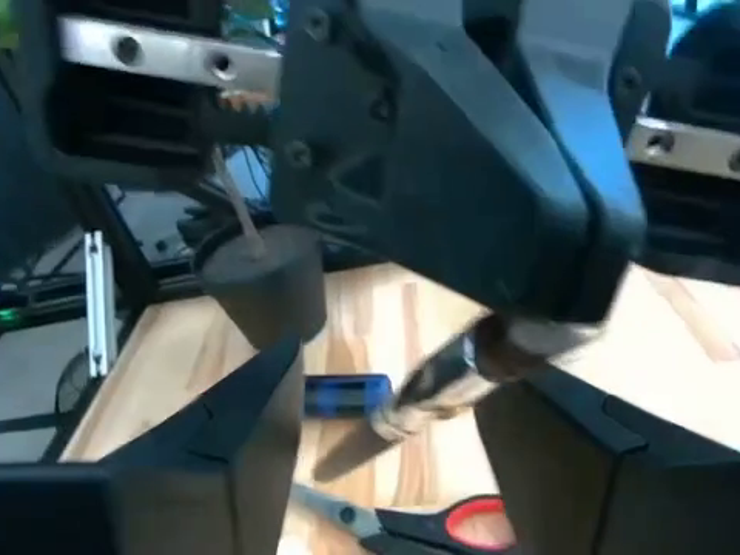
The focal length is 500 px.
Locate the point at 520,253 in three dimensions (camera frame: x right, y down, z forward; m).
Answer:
(0.014, -0.002, 0.048)

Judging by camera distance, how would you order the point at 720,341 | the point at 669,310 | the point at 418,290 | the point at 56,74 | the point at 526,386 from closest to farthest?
1. the point at 526,386
2. the point at 56,74
3. the point at 720,341
4. the point at 669,310
5. the point at 418,290

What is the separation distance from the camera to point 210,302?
1.838 feet

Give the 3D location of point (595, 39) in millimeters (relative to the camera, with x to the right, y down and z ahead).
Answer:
(37, -39, 83)

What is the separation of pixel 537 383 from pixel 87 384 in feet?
1.68

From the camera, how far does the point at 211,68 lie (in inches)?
4.27

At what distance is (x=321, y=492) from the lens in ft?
1.10

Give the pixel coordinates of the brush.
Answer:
[443,384]

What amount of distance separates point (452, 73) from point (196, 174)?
7.9 cm

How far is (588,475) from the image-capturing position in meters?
0.07

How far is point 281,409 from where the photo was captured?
0.08 metres

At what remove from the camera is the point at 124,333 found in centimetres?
53.3

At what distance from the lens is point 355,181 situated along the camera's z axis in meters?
0.09

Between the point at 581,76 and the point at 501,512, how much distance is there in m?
0.29

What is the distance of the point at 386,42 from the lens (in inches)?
2.85

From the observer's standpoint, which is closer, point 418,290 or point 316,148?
point 316,148

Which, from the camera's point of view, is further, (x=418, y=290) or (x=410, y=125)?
(x=418, y=290)

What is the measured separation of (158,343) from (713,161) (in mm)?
509
